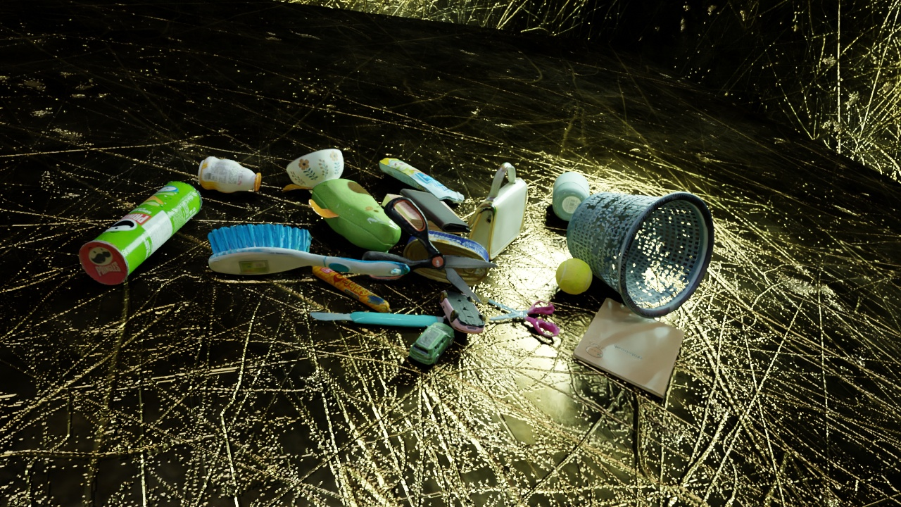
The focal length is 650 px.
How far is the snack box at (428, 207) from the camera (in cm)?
124.1
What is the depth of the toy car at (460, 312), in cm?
101.8
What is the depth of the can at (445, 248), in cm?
111.8
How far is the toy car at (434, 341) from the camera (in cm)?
94.3
